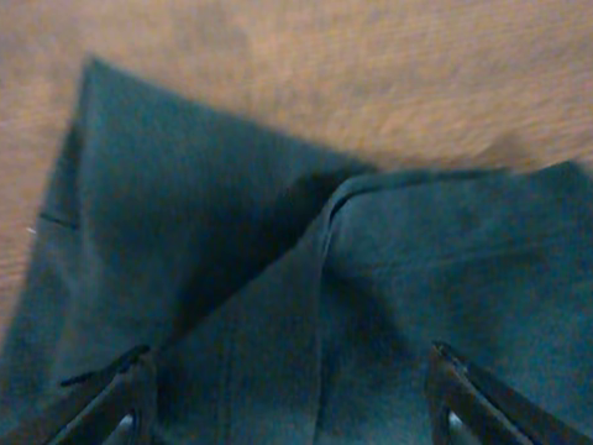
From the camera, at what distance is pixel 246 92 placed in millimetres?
133

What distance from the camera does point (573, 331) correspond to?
0.389ft

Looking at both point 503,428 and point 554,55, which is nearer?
point 503,428

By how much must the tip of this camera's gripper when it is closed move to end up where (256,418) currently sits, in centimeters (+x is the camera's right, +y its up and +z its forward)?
(-1.0, -2.2, 1.9)

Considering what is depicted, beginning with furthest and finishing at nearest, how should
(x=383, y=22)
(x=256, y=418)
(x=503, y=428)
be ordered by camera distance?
(x=383, y=22) → (x=256, y=418) → (x=503, y=428)

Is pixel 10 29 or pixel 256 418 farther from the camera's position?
pixel 10 29

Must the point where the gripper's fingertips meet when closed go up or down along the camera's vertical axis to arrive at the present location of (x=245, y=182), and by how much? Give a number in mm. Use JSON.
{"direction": "up", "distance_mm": 47}

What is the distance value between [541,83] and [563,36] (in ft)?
0.061

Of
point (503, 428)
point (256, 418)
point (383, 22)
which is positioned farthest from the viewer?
point (383, 22)

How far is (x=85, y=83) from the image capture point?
0.133m

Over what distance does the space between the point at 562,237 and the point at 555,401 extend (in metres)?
0.048

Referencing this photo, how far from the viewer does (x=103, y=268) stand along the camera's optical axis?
0.405 ft

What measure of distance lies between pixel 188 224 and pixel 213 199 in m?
0.011

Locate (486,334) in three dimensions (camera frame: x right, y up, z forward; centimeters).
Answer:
(5.7, -3.4, 12.0)

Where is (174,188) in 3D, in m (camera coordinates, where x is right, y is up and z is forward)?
(-0.039, 0.011, 0.127)

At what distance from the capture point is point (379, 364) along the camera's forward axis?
119 millimetres

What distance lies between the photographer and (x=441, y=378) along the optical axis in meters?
0.087

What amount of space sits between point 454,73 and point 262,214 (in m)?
0.078

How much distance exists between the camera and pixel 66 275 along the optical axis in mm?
126

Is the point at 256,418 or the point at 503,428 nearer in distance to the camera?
the point at 503,428

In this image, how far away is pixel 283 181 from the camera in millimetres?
127

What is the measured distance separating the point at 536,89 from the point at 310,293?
0.099 meters

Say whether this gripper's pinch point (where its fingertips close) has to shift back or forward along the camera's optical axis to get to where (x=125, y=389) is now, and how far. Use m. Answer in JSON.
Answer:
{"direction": "back", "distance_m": 0.017}

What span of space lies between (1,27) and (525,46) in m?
0.178

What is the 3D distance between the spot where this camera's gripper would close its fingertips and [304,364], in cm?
2.3

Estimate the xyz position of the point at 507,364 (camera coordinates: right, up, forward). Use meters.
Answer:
(0.063, -0.042, 0.119)

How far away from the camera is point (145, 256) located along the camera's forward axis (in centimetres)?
12.4
